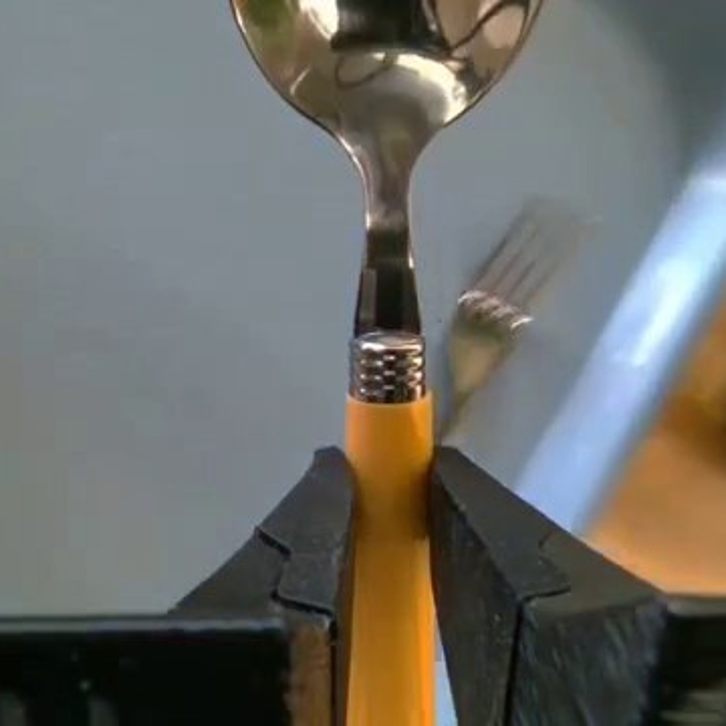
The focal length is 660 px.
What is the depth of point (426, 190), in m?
0.211
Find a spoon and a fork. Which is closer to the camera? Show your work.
Spoon: pixel (382, 67), depth ≈ 8.8 cm
Fork: pixel (543, 234), depth ≈ 22.4 cm
Compare the depths: 8.8 < 22.4
Closer to the camera: spoon
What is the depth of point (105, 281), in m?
0.191
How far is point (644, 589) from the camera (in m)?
0.062
